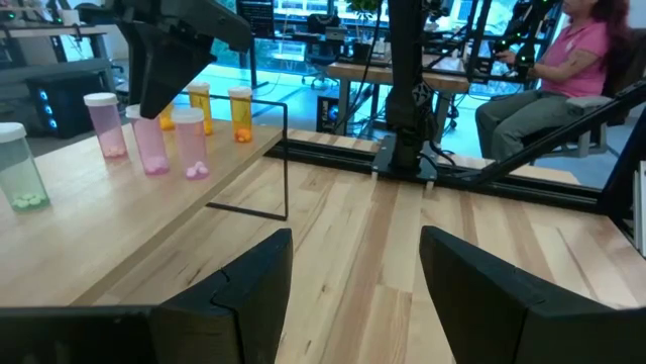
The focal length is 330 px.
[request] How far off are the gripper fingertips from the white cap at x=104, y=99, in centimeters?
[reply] roughly 31.2 centimeters
